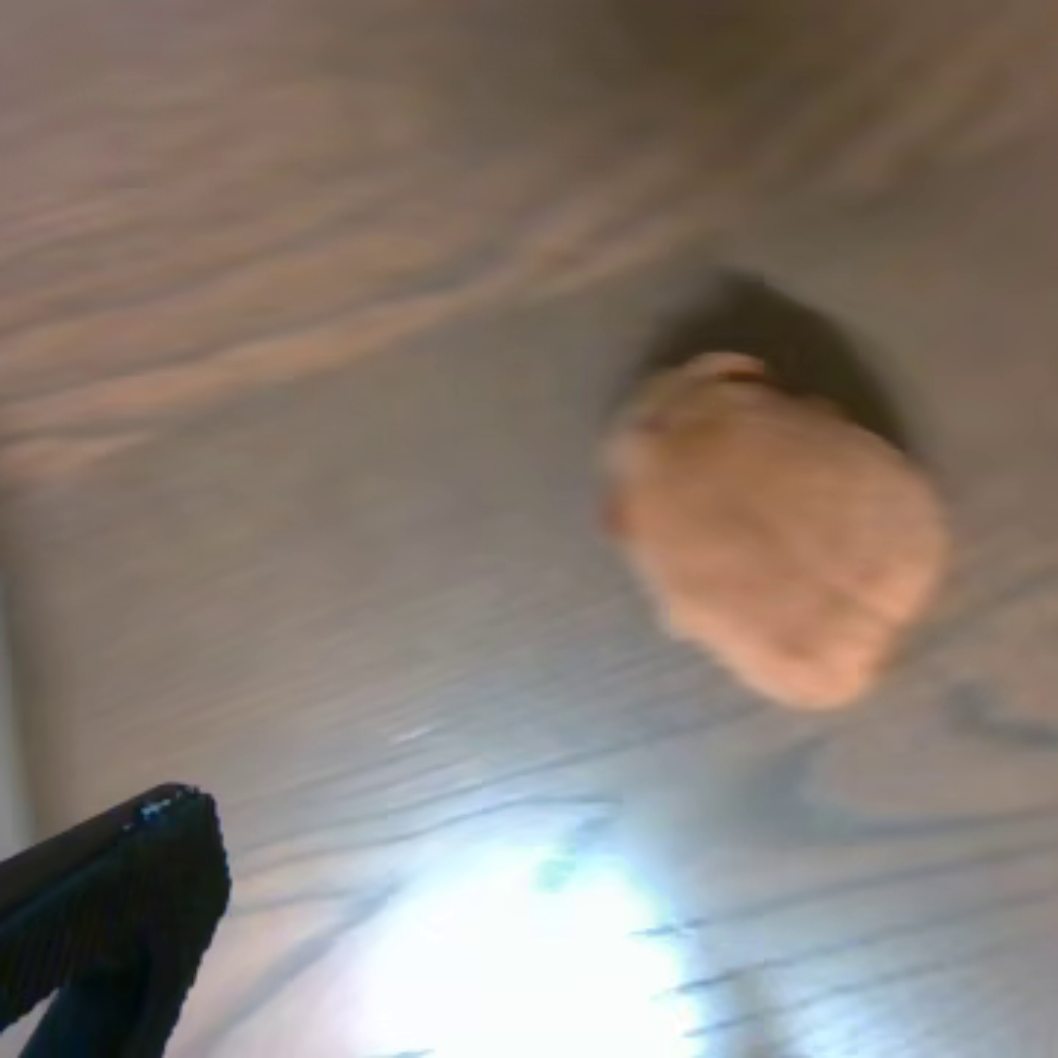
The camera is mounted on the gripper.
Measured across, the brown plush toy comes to 104 mm.
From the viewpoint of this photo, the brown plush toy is 261 mm away.
